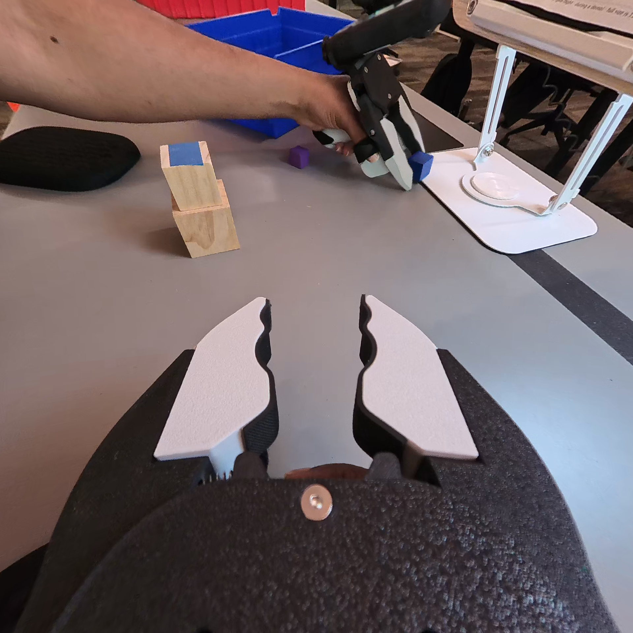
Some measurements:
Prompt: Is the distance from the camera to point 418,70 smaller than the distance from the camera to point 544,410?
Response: No

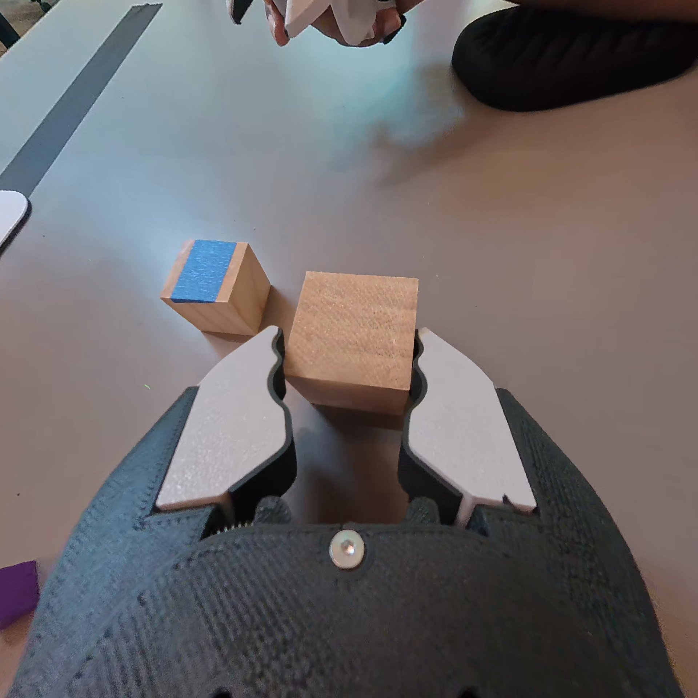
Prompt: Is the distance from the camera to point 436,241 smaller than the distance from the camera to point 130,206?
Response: Yes

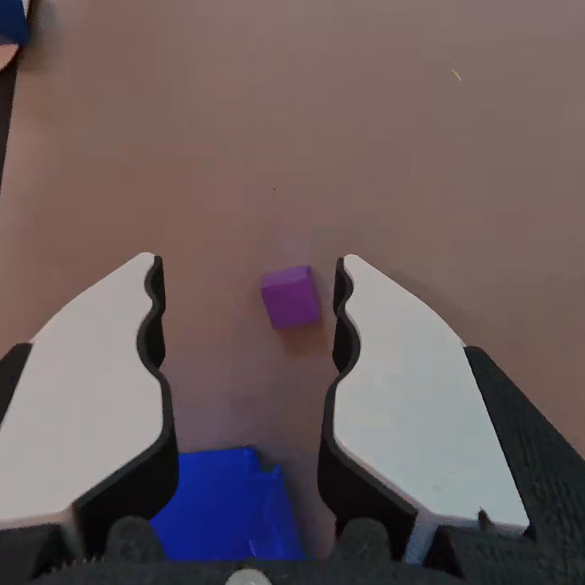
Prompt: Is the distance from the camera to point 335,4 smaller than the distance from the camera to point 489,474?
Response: No

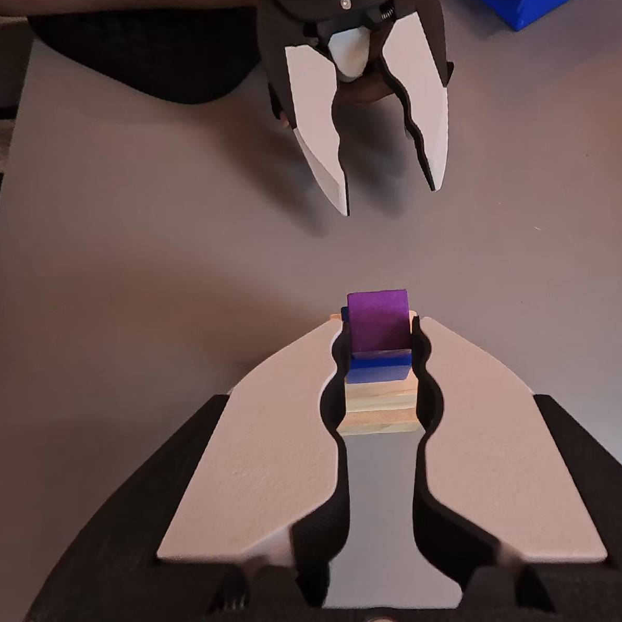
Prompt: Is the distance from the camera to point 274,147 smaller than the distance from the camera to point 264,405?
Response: No

